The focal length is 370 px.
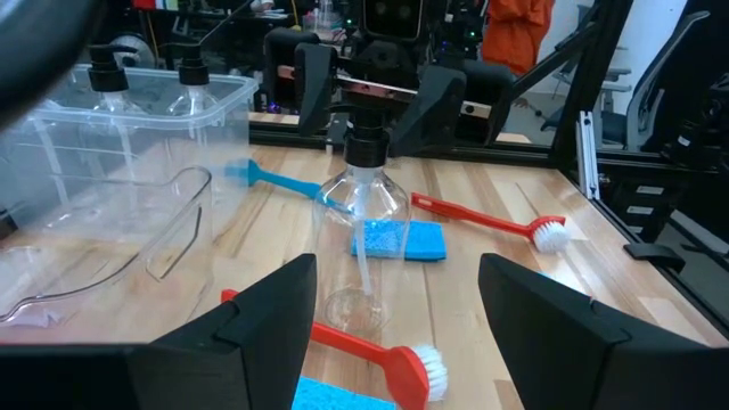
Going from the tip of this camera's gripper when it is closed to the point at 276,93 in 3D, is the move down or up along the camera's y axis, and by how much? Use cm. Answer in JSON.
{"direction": "up", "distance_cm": 9.9}

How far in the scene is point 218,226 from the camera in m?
0.410

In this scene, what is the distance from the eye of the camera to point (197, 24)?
3523 millimetres

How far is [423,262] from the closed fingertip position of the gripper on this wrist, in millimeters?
294

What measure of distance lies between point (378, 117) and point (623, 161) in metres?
0.615

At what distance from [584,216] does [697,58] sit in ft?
5.583

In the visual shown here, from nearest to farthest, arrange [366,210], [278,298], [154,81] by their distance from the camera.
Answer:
1. [278,298]
2. [366,210]
3. [154,81]

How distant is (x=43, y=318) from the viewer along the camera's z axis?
18.8 centimetres

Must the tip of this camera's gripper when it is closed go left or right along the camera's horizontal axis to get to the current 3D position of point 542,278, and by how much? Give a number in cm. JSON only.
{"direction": "right", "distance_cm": 3.2}

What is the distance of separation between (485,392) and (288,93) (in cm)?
26.1

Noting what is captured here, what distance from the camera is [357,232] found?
0.254 m

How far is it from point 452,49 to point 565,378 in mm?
248

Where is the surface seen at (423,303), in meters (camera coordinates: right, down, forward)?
(0.052, 0.089, 0.344)

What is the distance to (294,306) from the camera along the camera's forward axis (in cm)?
8.2

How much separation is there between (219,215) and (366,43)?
248 mm

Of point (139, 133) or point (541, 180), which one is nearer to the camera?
point (139, 133)

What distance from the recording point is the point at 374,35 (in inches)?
10.81

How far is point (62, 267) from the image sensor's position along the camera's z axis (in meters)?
0.347

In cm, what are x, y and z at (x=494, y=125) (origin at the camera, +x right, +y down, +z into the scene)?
(9.4, -6.1, 27.2)

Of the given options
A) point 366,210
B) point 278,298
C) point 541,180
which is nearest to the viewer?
point 278,298

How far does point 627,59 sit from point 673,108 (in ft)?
4.860

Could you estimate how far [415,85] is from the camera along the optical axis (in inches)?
10.33

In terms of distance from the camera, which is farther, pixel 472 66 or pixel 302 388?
pixel 472 66

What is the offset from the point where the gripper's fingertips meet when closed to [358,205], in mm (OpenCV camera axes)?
(-16, -21, 143)

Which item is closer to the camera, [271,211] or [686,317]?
[686,317]

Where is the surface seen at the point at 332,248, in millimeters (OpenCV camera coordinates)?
(-26, 30, 272)

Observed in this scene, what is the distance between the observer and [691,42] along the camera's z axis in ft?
5.363
